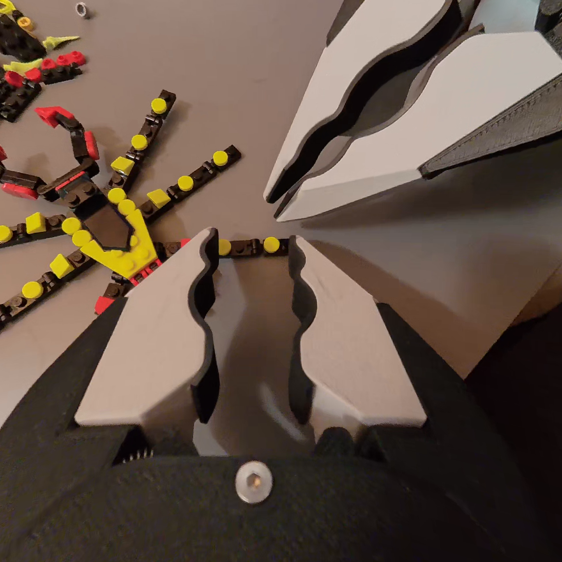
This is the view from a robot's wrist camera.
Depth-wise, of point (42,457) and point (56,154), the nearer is point (42,457).
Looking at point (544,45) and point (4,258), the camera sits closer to point (544,45).
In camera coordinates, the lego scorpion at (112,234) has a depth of 13 cm.
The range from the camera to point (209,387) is 7 cm.
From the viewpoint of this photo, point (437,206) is 18 cm away.
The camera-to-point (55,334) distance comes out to 14 cm.
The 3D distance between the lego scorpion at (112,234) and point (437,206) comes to 17 cm.
